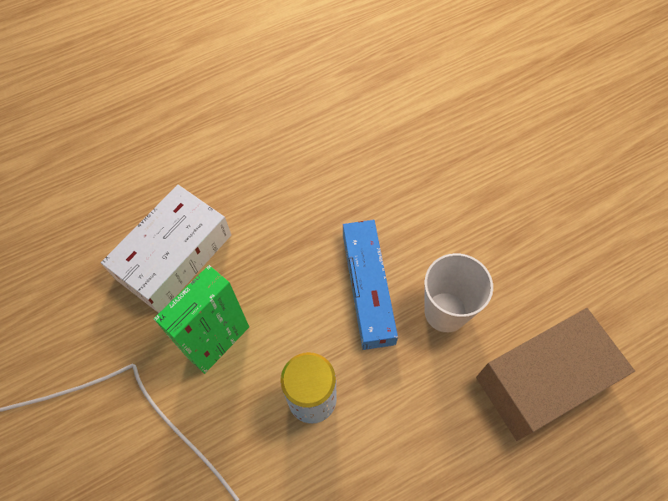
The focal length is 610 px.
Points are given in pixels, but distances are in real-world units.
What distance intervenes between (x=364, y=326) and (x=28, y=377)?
47.5 cm

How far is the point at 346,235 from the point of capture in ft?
2.932

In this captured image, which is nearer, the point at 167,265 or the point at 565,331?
the point at 565,331

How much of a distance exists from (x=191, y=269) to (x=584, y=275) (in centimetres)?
58.4

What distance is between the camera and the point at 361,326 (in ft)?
2.736

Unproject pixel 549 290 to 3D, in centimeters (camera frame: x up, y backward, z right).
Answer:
(-6.0, -89.4, 31.7)

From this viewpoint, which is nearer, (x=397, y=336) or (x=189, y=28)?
(x=397, y=336)

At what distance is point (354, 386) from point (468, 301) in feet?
0.662

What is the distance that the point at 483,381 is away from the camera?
816 mm

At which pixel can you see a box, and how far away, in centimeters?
[204, 319], 72.7 centimeters

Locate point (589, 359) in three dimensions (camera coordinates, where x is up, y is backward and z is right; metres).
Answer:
(-0.138, -0.769, 0.324)

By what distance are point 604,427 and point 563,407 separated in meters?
0.113

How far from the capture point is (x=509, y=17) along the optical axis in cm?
112.6

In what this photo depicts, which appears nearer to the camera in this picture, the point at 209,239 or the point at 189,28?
the point at 209,239

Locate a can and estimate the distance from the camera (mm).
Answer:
(309,387), 716 mm

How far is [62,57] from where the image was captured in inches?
43.20

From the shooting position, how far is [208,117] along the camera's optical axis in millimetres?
1036

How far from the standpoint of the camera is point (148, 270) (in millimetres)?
849

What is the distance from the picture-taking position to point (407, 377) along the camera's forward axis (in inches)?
33.14
